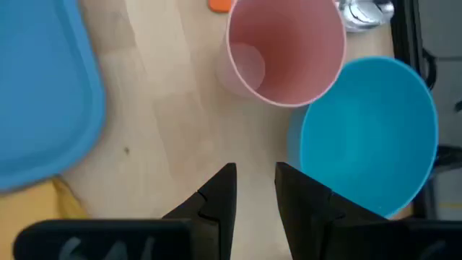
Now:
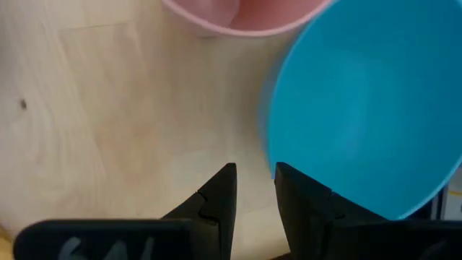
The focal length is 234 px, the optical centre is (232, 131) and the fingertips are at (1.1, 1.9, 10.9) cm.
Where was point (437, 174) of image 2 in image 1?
[413, 181]
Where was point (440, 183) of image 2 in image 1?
[418, 188]
